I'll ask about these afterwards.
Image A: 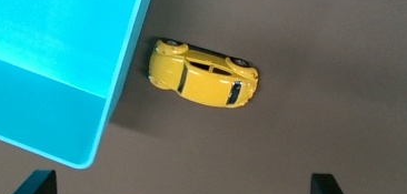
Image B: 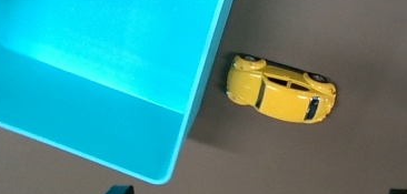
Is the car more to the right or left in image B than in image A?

Right.

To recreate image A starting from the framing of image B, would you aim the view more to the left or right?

Right.

